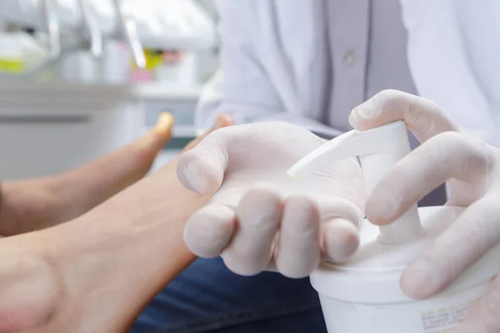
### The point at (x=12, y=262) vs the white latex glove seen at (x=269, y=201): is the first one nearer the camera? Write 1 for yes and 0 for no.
0

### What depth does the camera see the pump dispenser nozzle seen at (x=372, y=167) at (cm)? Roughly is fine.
Maybe 43 centimetres.

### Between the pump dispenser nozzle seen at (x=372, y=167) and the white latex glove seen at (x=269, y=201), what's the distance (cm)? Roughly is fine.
Around 7 centimetres.

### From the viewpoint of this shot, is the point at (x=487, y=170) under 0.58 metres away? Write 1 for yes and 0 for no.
1

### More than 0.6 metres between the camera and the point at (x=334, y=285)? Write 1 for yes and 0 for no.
0

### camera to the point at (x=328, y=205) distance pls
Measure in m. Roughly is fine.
Around 0.43 metres.

